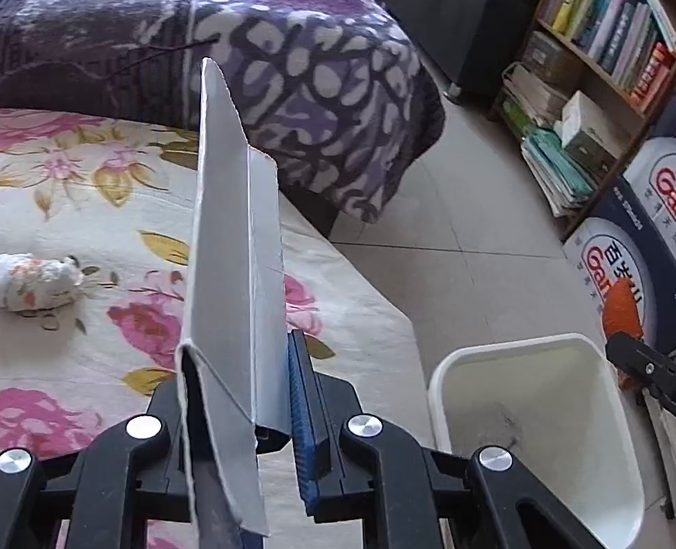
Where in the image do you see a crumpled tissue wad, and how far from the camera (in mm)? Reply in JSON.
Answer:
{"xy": [25, 279], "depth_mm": 225}

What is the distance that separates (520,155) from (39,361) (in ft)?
4.074

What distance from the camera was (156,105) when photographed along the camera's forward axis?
0.409m

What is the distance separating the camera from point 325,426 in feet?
0.282

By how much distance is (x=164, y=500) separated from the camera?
6.4 centimetres

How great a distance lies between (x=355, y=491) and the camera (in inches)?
2.84

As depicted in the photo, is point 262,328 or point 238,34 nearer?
point 262,328

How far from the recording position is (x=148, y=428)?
7.4cm

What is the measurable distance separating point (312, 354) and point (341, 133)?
0.272 m

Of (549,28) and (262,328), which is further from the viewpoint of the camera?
(549,28)

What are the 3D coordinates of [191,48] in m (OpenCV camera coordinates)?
(-0.148, -0.241, 0.388)

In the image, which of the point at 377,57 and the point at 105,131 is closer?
the point at 105,131

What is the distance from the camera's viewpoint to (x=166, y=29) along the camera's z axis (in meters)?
0.373

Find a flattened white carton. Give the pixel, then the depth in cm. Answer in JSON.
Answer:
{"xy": [232, 269], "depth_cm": 10.5}

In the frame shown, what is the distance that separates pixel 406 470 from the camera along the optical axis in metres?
0.072

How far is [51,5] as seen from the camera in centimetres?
33.6

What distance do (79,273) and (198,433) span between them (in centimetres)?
23.4

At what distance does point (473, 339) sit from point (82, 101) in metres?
0.668

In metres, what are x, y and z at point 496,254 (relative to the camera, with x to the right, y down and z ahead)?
(0.331, -0.037, 0.841)
